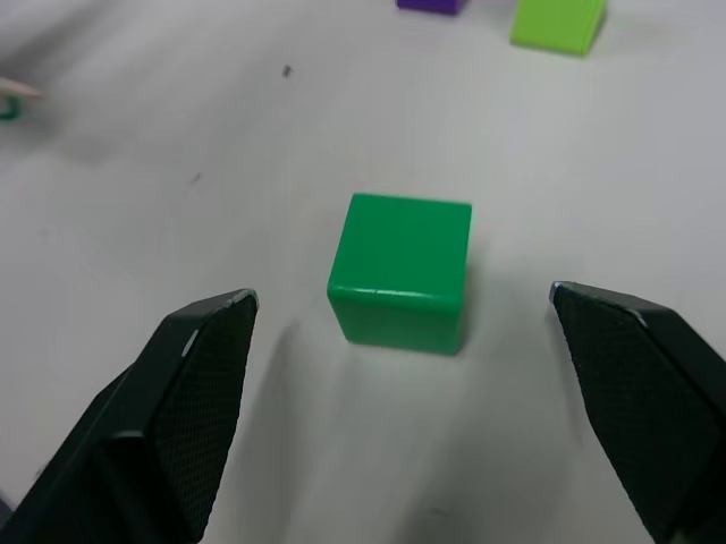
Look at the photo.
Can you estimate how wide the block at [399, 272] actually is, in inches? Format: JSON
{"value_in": 1.2}
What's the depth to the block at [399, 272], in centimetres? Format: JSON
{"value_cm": 10.0}
